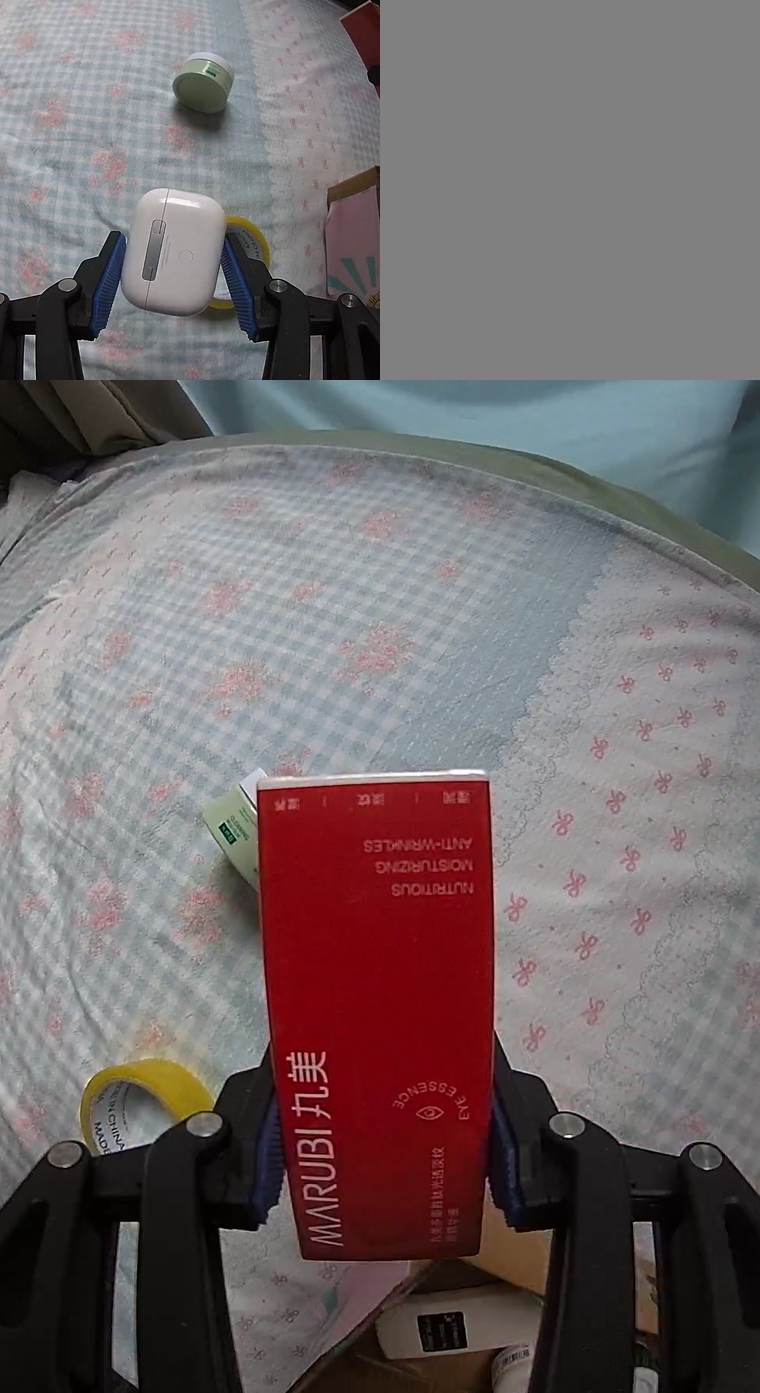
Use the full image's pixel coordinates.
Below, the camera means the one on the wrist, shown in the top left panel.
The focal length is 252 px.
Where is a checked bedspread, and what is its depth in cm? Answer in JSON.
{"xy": [11, 129], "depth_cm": 26.8}
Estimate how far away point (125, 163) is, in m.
0.281
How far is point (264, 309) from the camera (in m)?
0.065
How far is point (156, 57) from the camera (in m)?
0.328
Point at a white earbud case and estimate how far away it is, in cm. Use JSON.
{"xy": [174, 251], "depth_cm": 9.9}
